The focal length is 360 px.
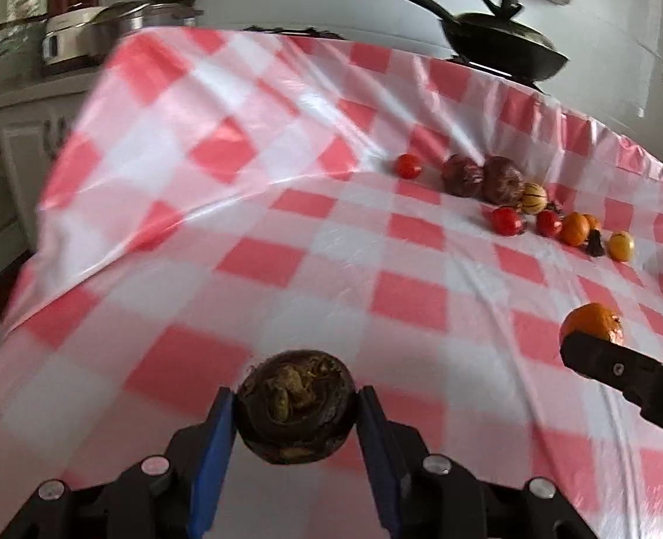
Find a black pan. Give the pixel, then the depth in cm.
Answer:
[500, 41], 54.2 cm

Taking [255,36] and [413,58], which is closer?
[255,36]

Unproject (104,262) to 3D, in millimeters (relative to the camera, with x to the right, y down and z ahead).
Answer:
(-160, -9, 220)

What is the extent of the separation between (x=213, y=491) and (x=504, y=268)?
12.48 inches

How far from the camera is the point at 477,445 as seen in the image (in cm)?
16.4

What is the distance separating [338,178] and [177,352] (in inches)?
11.94

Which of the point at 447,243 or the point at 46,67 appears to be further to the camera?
the point at 46,67

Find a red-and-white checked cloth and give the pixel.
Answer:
(299, 228)

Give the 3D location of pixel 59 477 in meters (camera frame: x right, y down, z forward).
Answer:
(-0.124, 0.093, 0.110)

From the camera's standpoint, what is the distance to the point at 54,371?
15.5 cm

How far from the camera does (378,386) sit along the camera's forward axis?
0.617ft

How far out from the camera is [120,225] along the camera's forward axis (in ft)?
0.757

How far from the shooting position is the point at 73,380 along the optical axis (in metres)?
0.154

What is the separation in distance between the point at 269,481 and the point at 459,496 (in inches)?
3.99

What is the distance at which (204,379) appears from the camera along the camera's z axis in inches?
6.86

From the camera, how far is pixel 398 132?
48.3cm

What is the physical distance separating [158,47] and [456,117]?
39.0cm

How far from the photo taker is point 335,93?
476mm

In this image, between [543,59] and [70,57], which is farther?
[70,57]
